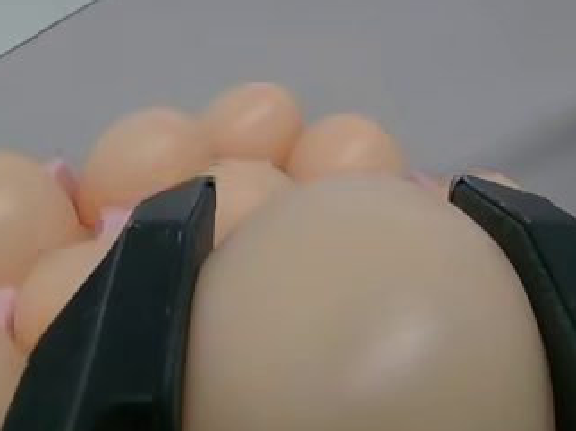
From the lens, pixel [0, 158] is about 18 centimeters away.
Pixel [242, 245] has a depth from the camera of 8 centimeters.
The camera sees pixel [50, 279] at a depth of 14 centimeters.
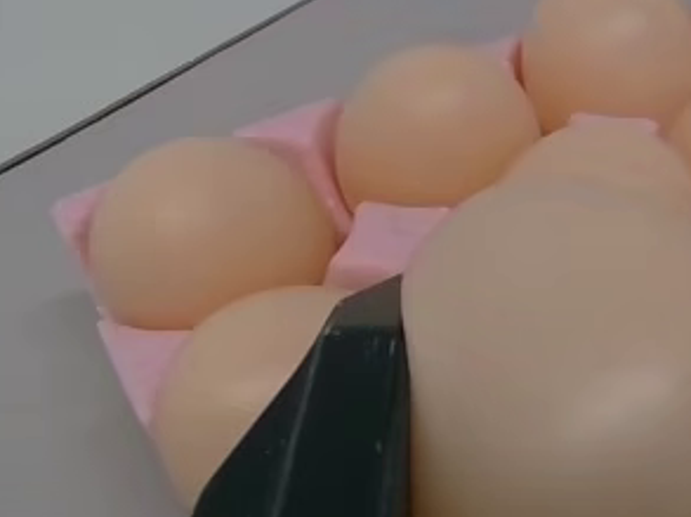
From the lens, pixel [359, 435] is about 7 centimeters away.
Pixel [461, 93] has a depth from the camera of 16 centimeters.
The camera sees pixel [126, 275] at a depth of 14 centimeters.
